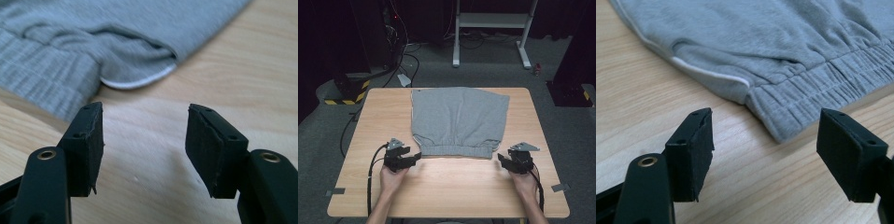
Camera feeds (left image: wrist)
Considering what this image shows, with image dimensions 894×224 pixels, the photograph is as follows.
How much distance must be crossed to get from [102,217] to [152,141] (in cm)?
4.8

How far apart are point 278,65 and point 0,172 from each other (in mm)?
195

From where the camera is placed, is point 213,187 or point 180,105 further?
point 180,105

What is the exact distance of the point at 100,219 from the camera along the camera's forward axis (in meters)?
0.102

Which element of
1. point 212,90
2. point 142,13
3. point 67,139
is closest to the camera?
point 67,139

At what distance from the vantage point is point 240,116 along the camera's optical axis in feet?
0.448

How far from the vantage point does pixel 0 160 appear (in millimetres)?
113

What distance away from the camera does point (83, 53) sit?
13.3cm

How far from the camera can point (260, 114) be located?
0.138 meters

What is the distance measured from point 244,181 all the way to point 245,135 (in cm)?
6.4

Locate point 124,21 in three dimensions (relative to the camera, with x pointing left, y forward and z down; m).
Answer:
(0.019, 0.158, -0.069)

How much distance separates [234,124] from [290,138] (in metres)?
0.032

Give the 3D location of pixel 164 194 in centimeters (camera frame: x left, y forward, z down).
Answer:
(-0.8, 11.0, 4.3)

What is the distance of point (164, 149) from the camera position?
12.2 centimetres

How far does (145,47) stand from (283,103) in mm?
96

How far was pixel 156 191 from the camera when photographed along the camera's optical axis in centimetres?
11.1

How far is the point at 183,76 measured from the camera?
0.151 meters

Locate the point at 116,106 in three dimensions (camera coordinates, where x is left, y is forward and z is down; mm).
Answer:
(21, 136, -4)

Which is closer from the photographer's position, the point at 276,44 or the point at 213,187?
the point at 213,187

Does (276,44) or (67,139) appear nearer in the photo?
(67,139)

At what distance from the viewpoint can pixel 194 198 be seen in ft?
0.362

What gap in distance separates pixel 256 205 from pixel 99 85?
0.367ft

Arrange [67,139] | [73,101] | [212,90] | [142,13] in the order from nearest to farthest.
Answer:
[67,139]
[73,101]
[212,90]
[142,13]
